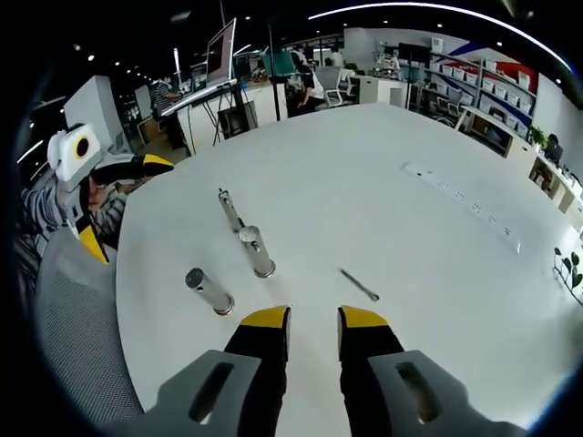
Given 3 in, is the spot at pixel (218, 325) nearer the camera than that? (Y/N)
N
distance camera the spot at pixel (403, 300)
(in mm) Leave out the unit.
174
